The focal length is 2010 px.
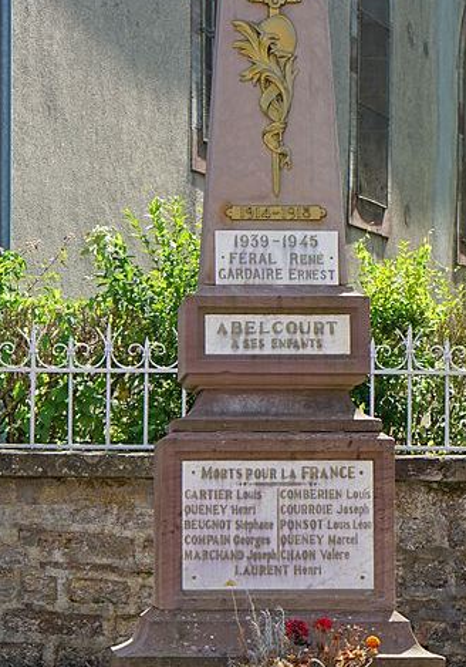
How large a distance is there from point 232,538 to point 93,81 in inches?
239

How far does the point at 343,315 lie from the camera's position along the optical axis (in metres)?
8.14

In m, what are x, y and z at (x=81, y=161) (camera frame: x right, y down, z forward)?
(-1.00, -1.14, 13.33)

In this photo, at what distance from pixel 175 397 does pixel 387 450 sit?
2.34 metres

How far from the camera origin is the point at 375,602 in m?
7.97

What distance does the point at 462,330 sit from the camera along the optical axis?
38.5 feet

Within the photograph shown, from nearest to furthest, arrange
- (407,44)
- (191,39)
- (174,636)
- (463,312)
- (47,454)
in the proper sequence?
(174,636), (47,454), (463,312), (191,39), (407,44)

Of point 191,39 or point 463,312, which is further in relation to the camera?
point 191,39

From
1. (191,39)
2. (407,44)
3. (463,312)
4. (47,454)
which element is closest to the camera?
(47,454)

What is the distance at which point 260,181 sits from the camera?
26.8ft

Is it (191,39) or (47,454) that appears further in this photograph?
(191,39)

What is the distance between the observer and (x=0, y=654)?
30.9 feet

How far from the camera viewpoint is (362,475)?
8.01 m

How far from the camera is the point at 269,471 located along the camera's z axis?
8.01 metres

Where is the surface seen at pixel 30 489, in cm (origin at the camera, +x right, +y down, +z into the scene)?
(-95, 73, 943)

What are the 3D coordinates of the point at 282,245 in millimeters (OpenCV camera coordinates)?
(199, -358, 8166)

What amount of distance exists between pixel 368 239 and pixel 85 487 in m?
8.45

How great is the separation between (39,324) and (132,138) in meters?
3.83

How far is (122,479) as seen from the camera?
30.8 feet

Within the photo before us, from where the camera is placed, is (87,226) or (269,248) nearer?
(269,248)

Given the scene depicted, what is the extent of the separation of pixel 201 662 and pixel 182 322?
138 centimetres

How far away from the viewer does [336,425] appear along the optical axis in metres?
8.07

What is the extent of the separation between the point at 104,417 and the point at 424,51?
9963 millimetres
